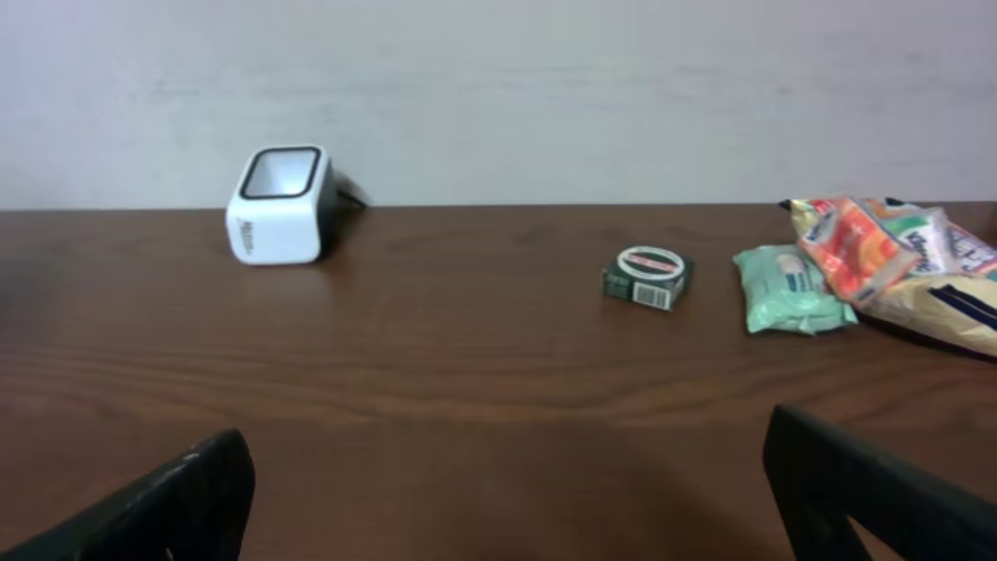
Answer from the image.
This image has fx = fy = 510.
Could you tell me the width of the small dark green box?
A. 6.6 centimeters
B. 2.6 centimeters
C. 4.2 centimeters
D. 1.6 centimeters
A.

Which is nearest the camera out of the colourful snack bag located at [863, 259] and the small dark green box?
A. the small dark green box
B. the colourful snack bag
B.

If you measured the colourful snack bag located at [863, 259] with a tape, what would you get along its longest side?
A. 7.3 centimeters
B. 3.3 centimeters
A.

